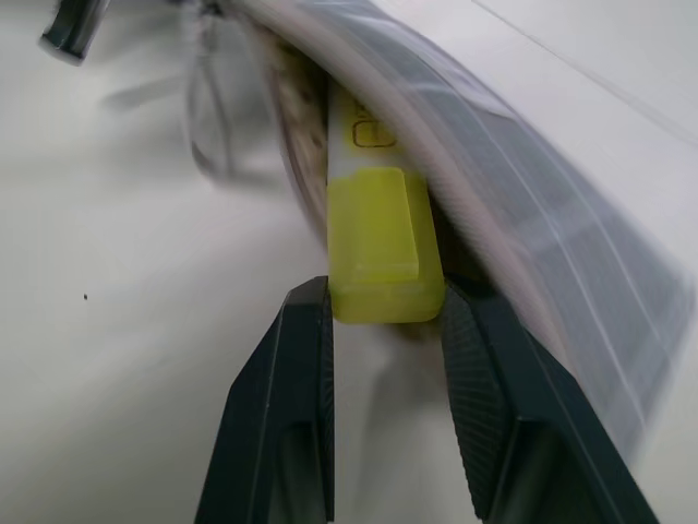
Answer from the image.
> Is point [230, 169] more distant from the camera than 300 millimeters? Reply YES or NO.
NO
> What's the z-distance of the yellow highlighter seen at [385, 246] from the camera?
~90 millimeters
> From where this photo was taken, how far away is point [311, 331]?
~73 millimeters
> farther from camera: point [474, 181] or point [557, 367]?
Point [474, 181]
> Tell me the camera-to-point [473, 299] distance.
~78 millimeters
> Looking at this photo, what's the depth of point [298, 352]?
~69 millimeters
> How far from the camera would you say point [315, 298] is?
~83 millimeters
